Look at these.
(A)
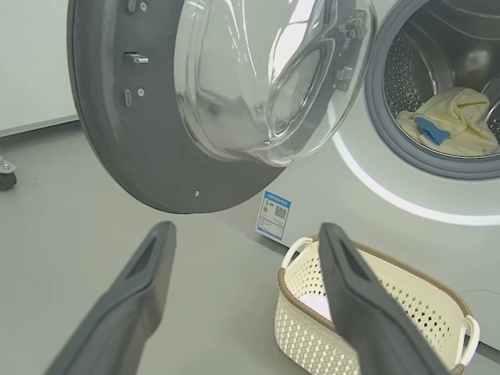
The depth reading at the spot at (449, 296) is 605 mm.
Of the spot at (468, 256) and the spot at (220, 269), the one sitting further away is the spot at (220, 269).
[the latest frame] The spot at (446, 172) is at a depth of 619 mm.
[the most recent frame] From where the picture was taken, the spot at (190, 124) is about 390 mm away.
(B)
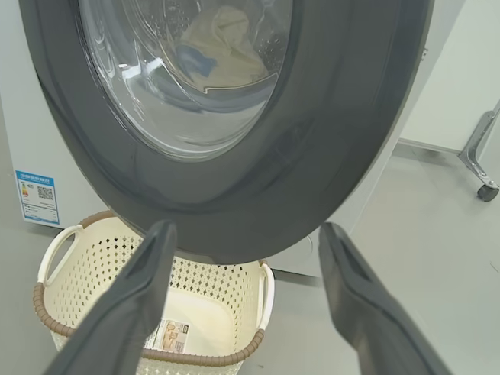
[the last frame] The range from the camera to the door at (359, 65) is 211 mm.
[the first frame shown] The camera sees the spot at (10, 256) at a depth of 690 mm.
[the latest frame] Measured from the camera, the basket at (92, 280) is 565 mm away.
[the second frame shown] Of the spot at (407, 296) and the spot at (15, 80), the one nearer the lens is the spot at (15, 80).
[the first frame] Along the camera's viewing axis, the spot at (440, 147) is 703 mm out.
